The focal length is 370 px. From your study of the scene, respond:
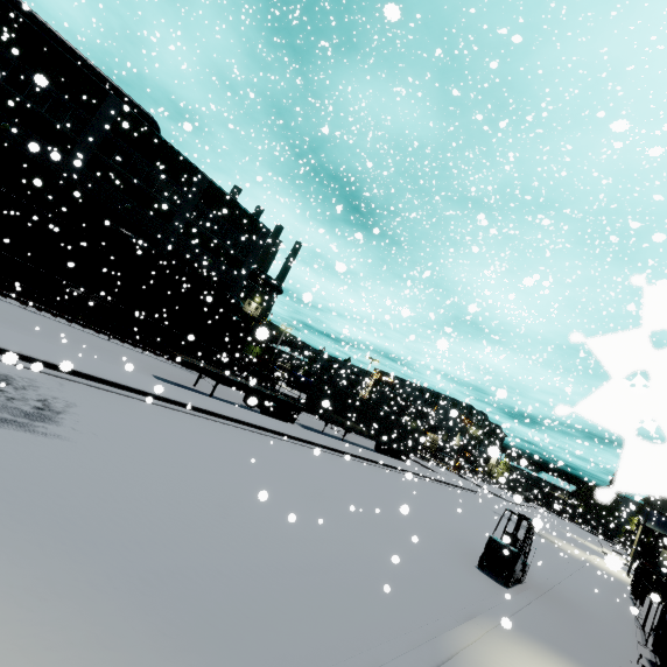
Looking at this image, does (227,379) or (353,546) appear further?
(227,379)

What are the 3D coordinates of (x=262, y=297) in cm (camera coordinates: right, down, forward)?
(-1149, -572, 5937)

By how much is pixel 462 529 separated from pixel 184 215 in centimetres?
3042

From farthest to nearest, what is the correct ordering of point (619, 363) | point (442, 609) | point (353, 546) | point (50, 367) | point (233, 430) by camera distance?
point (233, 430) > point (50, 367) > point (353, 546) > point (442, 609) > point (619, 363)

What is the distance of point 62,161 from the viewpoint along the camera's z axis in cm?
2500

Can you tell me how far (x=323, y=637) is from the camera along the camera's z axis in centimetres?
544

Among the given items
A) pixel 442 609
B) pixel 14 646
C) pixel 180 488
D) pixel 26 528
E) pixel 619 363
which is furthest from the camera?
pixel 442 609

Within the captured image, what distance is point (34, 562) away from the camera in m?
4.16

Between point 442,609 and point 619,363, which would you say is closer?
point 619,363

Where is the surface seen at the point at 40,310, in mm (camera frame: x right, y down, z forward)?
(-15406, -1194, 19040)

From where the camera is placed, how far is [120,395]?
1222cm

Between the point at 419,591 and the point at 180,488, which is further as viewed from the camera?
the point at 419,591

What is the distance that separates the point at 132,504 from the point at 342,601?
402 centimetres

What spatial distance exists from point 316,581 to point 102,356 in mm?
16084

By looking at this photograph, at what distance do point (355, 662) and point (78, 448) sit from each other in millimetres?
6162

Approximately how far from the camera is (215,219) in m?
34.0

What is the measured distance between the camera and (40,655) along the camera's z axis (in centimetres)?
324

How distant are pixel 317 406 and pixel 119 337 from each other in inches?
574

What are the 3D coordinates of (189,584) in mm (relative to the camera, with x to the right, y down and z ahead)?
(-1982, 3428, 5090)

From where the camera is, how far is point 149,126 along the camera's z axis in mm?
28020

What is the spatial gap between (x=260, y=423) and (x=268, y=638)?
44.1 feet

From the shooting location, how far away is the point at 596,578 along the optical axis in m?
22.4

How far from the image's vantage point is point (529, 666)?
7.17 m
